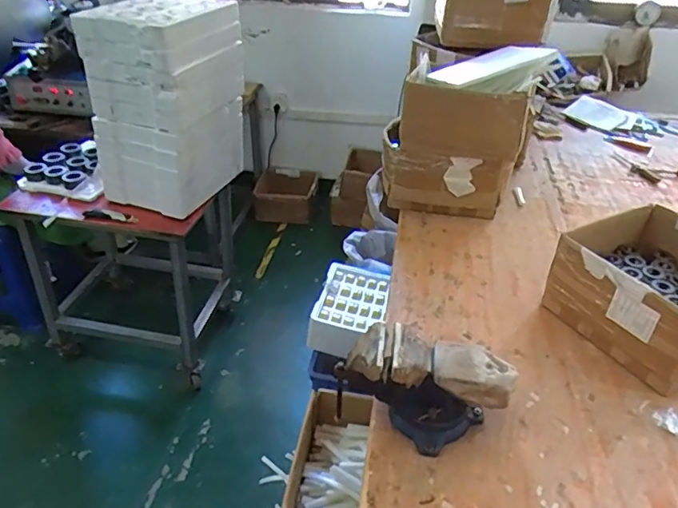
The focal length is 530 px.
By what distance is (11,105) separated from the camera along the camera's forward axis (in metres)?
1.883

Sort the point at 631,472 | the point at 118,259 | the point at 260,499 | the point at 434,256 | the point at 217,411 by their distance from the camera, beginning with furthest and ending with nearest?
the point at 118,259 > the point at 217,411 > the point at 260,499 > the point at 434,256 > the point at 631,472

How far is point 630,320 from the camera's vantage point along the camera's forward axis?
98.9 cm

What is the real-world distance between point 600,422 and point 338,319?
0.767 meters

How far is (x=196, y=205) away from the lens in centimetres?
154.3

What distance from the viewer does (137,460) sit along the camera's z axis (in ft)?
5.353

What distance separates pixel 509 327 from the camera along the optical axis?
112.1 cm

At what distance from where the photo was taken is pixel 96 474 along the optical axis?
5.257 ft

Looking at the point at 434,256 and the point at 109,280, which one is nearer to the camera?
the point at 434,256

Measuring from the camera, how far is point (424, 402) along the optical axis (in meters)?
0.879

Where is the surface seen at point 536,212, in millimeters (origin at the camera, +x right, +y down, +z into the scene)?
(565, -120, 1517)

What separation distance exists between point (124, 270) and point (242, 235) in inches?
24.72

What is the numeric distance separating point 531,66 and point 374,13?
1.545m

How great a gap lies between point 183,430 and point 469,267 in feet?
3.464

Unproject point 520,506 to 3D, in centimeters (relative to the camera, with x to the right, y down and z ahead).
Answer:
(27.3, 37.8, 79.3)

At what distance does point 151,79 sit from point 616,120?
178.6 centimetres

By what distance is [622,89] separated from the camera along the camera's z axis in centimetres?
240.7

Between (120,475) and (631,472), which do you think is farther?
(120,475)

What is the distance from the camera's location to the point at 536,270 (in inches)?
50.71

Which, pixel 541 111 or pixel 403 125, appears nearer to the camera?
pixel 403 125

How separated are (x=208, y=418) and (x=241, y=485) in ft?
0.955

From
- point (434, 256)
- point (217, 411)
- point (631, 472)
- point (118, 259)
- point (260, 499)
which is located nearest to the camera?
point (631, 472)

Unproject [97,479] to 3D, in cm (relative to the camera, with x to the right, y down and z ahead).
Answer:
(-72.2, 67.6, 158.4)
